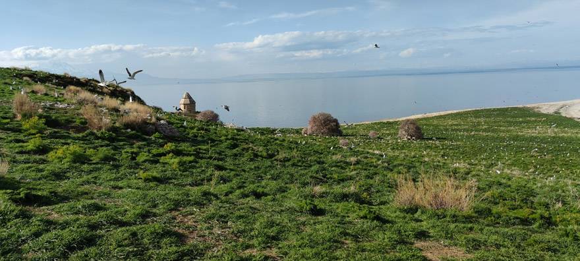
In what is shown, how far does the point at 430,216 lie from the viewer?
851cm

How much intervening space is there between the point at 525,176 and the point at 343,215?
12.9 metres

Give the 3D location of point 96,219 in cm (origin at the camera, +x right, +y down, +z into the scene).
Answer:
(-404, 185, 671)

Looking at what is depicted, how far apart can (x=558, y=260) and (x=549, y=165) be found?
52.9 feet

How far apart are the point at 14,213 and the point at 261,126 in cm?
5488

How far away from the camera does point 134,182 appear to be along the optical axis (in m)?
9.95

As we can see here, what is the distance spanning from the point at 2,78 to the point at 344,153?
29.9 metres

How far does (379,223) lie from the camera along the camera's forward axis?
306 inches

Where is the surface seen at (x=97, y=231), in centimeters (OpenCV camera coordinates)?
(-375, 198, 628)

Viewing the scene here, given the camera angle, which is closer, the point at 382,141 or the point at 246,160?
the point at 246,160

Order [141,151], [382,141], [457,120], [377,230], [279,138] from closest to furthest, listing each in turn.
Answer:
[377,230], [141,151], [279,138], [382,141], [457,120]

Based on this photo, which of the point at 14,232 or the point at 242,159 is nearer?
the point at 14,232

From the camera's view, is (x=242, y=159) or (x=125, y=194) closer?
(x=125, y=194)

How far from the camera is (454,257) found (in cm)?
616

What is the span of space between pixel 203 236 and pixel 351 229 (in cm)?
326

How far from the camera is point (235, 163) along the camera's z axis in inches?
567

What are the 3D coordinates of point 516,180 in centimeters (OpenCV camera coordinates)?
(1050, 231, 1491)

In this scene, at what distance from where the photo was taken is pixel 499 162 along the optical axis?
19.6 meters

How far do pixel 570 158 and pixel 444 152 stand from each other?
7222mm

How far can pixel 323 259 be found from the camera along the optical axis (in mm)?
5812

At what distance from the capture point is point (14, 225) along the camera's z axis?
240 inches

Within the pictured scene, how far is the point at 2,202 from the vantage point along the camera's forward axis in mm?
6809

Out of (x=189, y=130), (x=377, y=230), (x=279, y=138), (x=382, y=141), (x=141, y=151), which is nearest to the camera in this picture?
(x=377, y=230)
